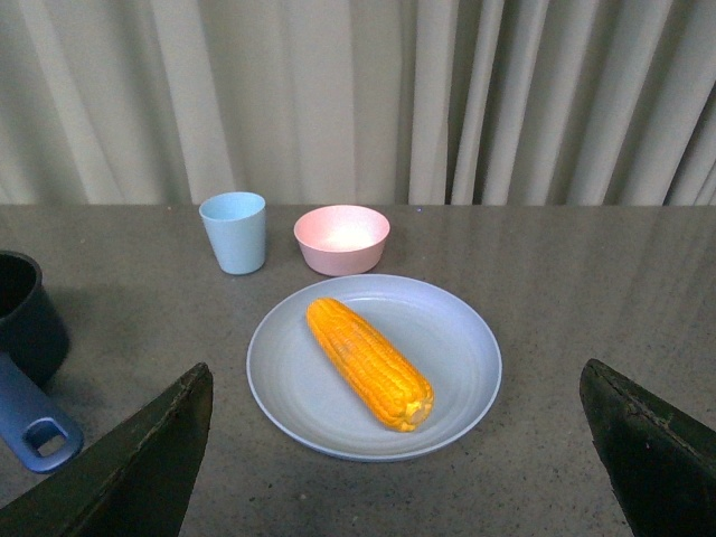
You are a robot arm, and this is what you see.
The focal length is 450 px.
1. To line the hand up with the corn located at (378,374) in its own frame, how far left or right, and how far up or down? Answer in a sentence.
Aligning the claw with the corn located at (378,374) in the gripper's own frame takes 0.8 cm right and 17.7 cm down.
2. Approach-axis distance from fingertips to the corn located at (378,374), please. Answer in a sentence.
Along the gripper's pointing direction, the corn located at (378,374) lies ahead of the fingertips by 19.2 cm.
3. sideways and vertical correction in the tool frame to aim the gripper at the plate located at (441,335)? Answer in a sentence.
To center the plate located at (441,335) on the tool axis, the gripper moves 7.5 cm right and 21.1 cm down.
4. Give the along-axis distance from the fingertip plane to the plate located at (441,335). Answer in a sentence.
Projected onto the approach axis, the distance from the fingertips to the plate located at (441,335) comes to 28.5 cm.
